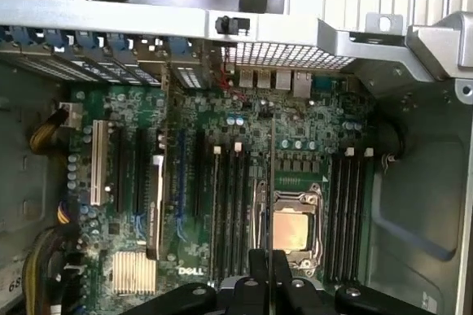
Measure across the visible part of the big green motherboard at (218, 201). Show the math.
Physical size ≈ 30.1 cm
Opposite edges: (76, 206), (363, 197)
Size in pixels = sqrt((363 - 76)^2 + (206 - 197)^2) = 287 px
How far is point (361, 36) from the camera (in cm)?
20.5
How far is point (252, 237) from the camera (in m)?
0.34
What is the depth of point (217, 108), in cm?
33.5
